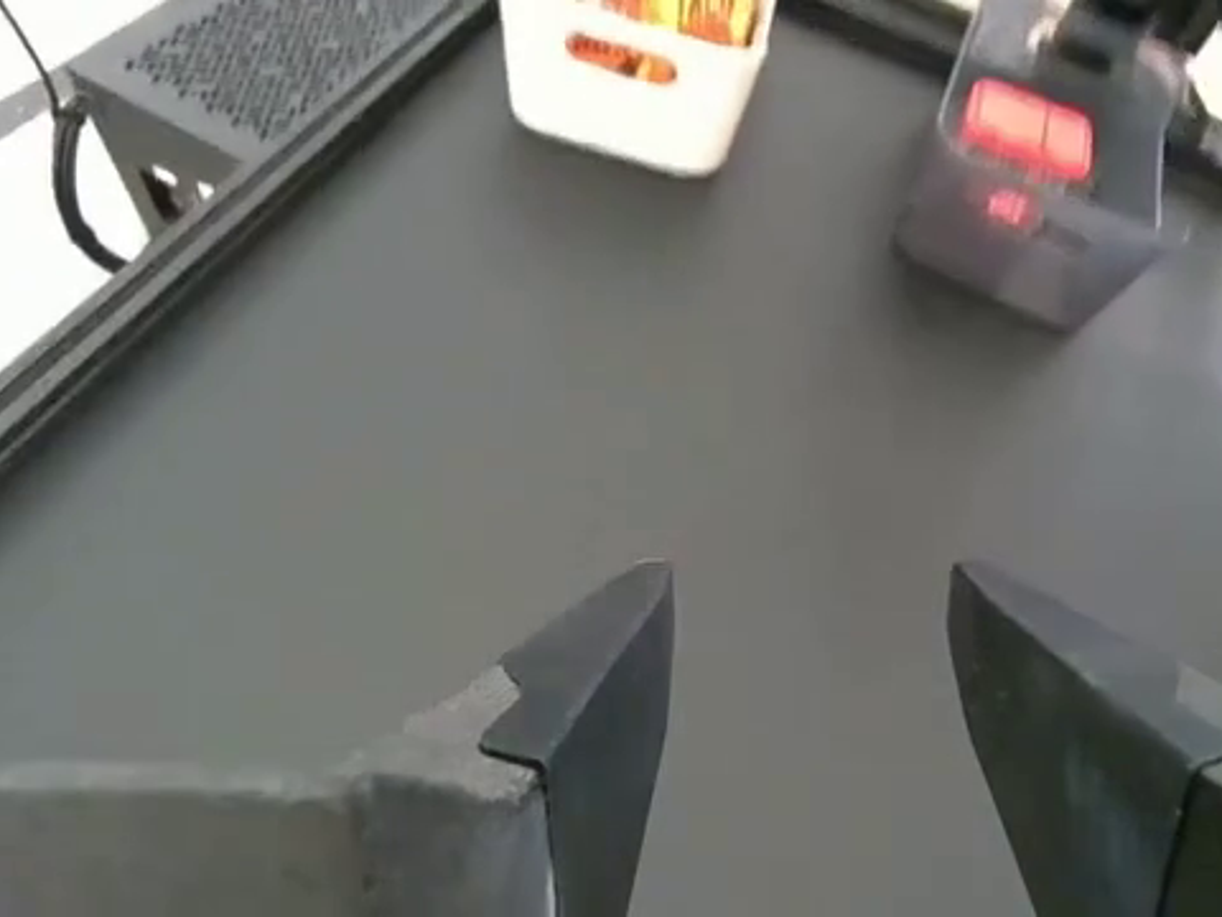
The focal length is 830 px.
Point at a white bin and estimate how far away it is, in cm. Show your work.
Pixel: (658, 126)
Endpoints: (510, 87), (752, 87)
Size in pixels = 752 - 510 = 242 px
Actual size ~ 12.8 cm
Distance from the camera = focal length * actual size / size in pixels = 830 * 12.8 / 242 = 43.9 cm
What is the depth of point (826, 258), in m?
0.461
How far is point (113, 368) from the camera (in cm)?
32.6
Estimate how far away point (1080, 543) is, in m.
0.394
